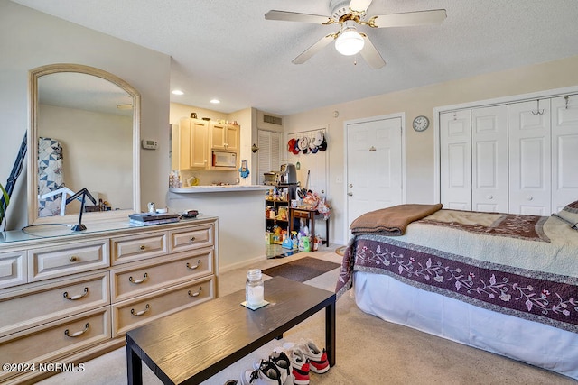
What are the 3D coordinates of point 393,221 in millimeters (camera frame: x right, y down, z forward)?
(824, 228, 2080)

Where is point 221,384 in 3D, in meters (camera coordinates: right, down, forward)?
(-0.37, 1.06, 1.45)

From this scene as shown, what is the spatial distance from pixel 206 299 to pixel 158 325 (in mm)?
1190

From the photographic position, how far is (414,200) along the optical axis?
12.5 ft

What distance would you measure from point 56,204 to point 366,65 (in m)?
3.18

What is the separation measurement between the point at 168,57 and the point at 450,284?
3203mm

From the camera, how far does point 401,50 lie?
2633mm

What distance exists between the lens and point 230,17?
208cm

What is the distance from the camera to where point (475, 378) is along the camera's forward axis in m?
1.49

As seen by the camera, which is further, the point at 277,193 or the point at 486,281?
the point at 277,193

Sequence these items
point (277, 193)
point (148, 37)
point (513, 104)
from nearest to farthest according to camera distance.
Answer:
1. point (148, 37)
2. point (513, 104)
3. point (277, 193)

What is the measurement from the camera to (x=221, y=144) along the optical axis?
4.68 metres

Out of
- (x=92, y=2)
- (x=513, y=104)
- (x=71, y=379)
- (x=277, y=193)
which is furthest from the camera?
(x=277, y=193)

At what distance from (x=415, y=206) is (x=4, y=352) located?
3.32 metres

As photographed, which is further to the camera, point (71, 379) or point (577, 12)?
point (577, 12)

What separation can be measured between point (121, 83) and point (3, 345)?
6.49 ft

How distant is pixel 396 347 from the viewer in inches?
70.2

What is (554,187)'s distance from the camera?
2.88 metres

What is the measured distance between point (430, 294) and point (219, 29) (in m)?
2.68

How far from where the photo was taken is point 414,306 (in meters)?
1.97

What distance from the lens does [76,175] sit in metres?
2.06

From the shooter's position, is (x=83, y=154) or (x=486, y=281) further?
(x=83, y=154)

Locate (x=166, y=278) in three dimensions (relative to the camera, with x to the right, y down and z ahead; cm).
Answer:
(-96, 68, 207)
